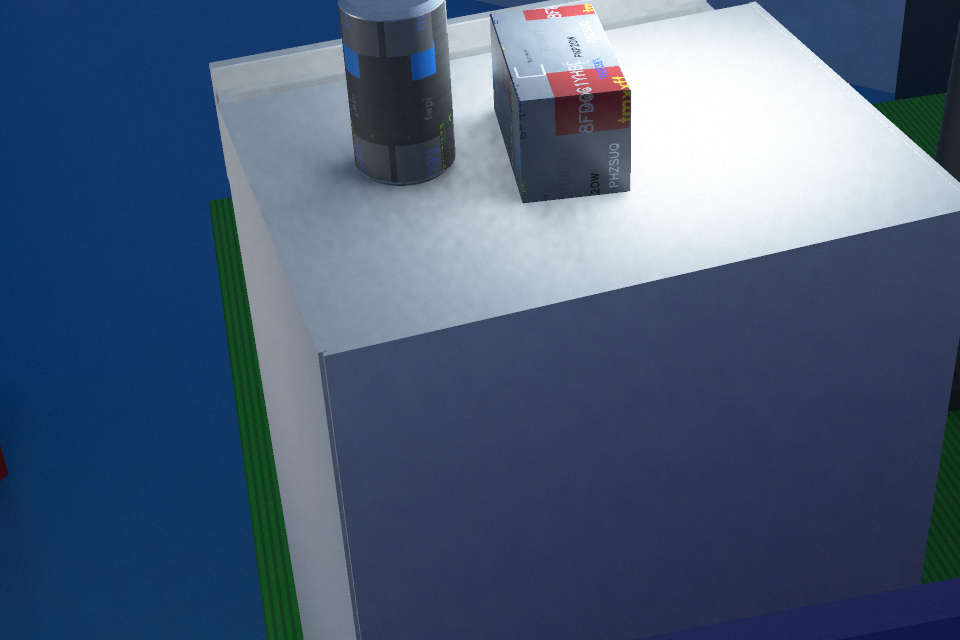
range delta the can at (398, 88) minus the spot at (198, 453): -171 cm
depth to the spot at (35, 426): 277 cm
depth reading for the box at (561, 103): 97 cm
